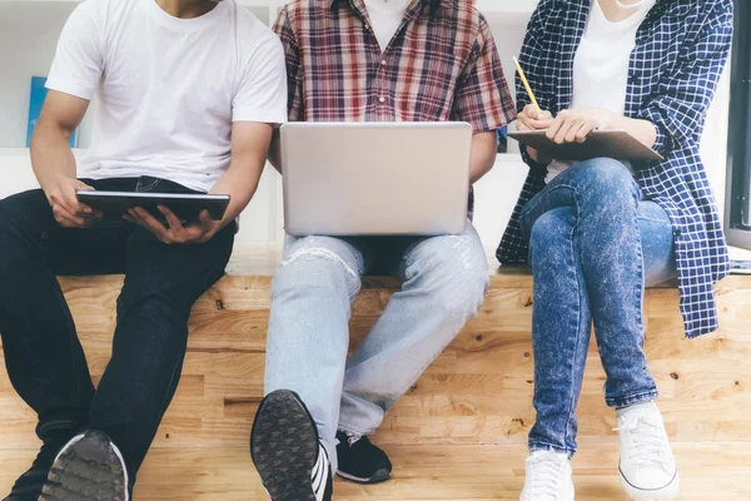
Q1. What does the silver laptop measure lengthwise, in centimeters?
A1. approx. 33cm

Q2. Find the distance between the silver laptop and the camera. [centimeters]
A2. approx. 189cm

Q3. the black tablet located at <155, 199> vs the notebook, which is further away
A3. the notebook

Q4. The notebook, length end to end, in centimeters?
A4. approx. 30cm

